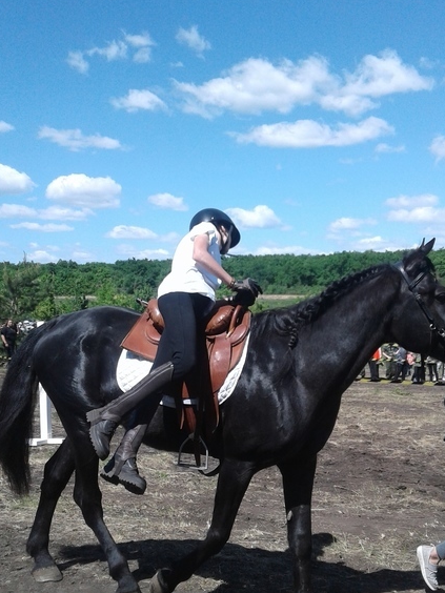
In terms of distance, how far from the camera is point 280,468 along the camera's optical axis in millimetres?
4798

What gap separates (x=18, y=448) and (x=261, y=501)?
2923 mm

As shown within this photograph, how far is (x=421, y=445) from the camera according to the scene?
10.7m

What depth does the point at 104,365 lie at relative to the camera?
205 inches

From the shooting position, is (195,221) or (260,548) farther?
(260,548)

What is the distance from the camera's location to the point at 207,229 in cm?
471

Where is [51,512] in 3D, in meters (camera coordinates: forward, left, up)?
(5.56, 1.41, -1.77)

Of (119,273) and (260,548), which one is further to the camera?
(119,273)

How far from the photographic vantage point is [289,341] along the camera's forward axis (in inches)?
184

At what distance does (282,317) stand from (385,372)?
69.3 feet

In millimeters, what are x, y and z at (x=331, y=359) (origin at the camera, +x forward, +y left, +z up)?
(4497, -730, -418)

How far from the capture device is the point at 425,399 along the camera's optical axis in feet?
54.6

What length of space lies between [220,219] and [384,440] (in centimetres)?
744

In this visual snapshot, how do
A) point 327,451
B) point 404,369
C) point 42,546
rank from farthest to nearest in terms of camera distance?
point 404,369 > point 327,451 > point 42,546

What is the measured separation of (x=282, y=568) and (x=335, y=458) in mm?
4311

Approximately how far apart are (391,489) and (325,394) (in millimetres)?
4119

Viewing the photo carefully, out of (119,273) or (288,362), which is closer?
(288,362)

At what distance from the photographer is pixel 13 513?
6.86 meters

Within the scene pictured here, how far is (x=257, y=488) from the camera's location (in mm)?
8066

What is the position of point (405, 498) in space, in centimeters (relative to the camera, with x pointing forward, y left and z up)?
(763, -209, -232)

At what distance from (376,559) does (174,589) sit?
1.94 metres

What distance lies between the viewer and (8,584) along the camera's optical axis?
507 cm

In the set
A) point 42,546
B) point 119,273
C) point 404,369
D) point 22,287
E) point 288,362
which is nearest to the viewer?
point 288,362
